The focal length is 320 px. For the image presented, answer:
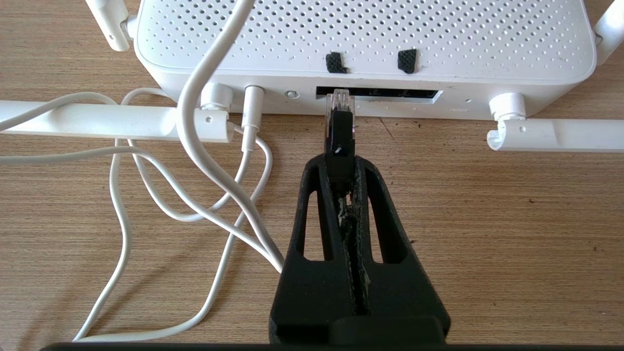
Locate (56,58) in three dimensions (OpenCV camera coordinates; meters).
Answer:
(-0.144, -0.068, 0.176)

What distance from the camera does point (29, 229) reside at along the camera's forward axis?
0.488ft

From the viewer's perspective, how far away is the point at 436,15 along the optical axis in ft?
0.449

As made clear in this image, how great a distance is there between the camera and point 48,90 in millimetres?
170

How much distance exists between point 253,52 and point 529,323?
0.167 m

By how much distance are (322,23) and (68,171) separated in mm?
144

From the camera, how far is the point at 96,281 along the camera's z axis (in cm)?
14.2

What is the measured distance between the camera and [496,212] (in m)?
0.151

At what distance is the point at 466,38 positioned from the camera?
0.135m

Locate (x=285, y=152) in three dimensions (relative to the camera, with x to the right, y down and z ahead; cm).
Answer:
(-1.3, -1.4, 16.0)

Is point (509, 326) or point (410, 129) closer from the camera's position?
point (509, 326)

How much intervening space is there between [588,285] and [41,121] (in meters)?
0.252

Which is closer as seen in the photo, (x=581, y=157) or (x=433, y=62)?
(x=433, y=62)

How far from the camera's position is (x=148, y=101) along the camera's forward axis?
168 mm

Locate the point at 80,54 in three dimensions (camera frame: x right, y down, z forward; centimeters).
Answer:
(-13.0, -7.1, 17.6)

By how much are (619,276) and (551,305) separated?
0.115 ft

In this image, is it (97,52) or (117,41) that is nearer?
(117,41)

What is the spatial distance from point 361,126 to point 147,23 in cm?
10.9

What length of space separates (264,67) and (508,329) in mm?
153

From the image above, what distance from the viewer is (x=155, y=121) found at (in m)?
0.137

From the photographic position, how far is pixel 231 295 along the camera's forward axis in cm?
14.0
